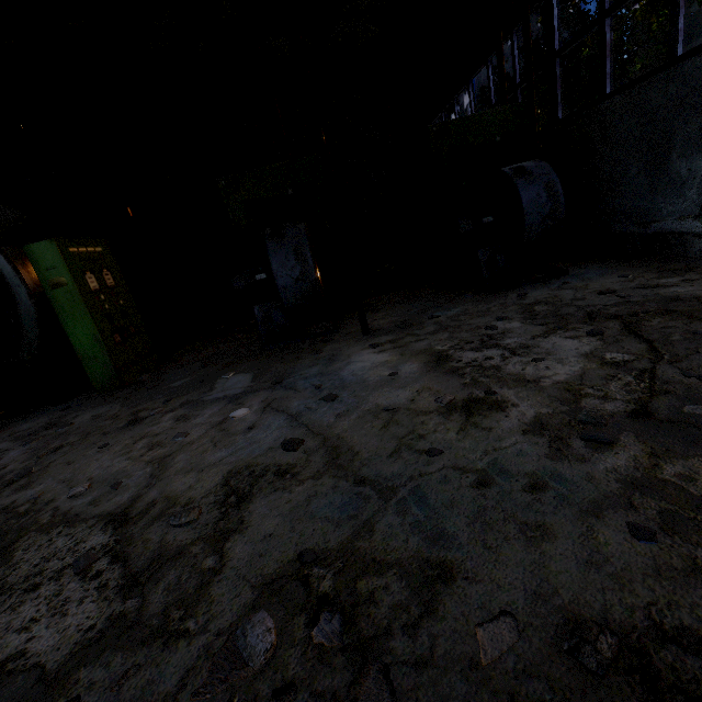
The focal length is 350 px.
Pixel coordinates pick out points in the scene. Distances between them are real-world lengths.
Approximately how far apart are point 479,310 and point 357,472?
3686 millimetres

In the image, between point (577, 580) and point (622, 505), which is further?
point (622, 505)

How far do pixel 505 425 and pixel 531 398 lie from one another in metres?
0.41

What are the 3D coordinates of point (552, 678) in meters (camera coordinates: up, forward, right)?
(-1.05, 1.13, 0.65)

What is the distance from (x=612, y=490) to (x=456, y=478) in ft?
2.46

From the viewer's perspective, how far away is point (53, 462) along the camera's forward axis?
145 inches

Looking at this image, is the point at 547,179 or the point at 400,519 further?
the point at 547,179

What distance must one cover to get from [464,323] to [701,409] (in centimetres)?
285

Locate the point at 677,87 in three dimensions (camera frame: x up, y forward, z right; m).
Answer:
(3.67, 4.89, 4.54)

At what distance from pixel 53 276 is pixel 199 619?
575 cm

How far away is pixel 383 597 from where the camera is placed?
1.51 m

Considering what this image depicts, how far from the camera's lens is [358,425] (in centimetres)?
292

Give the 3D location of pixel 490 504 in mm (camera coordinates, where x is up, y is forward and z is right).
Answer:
(-801, 1838, 732)

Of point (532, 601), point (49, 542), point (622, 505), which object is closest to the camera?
point (532, 601)

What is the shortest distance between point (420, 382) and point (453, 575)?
2.01m

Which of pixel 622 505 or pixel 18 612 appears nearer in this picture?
pixel 622 505

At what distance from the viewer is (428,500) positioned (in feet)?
6.43

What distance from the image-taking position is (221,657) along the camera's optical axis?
1430 millimetres

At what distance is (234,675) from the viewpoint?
4.44 feet

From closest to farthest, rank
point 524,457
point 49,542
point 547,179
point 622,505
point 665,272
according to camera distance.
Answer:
point 622,505 → point 524,457 → point 49,542 → point 665,272 → point 547,179

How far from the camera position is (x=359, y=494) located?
84.3 inches

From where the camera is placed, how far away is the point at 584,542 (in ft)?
5.00

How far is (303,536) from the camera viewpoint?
1929 millimetres
